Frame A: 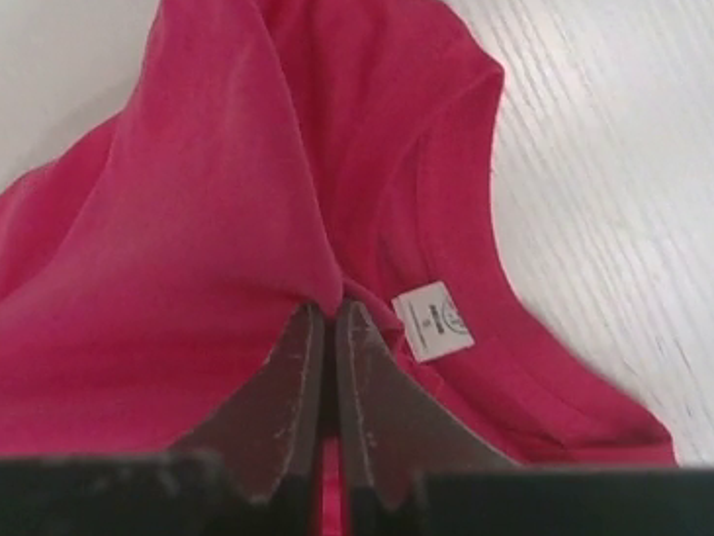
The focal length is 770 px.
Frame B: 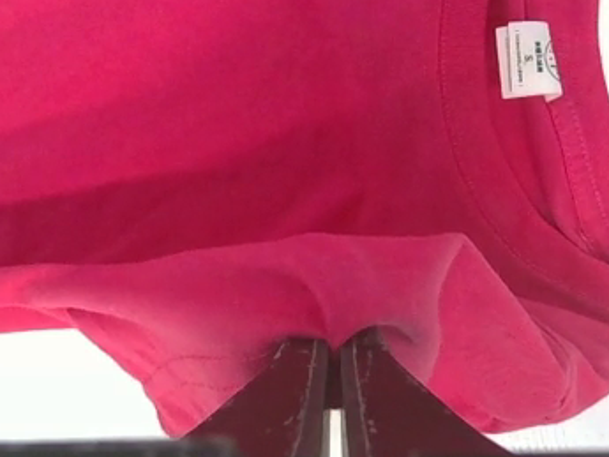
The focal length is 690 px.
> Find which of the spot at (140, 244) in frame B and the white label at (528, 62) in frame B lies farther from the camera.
The spot at (140, 244) in frame B
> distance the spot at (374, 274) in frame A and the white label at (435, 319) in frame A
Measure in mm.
28mm
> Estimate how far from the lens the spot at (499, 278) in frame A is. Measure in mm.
284mm
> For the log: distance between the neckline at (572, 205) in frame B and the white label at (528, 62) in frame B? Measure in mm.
63mm
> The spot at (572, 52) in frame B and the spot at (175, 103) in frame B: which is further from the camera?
The spot at (175, 103) in frame B
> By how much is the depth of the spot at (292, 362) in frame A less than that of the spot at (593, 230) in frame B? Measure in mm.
158mm
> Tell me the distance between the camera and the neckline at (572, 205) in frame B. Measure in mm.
263mm
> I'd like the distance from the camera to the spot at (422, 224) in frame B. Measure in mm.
276mm
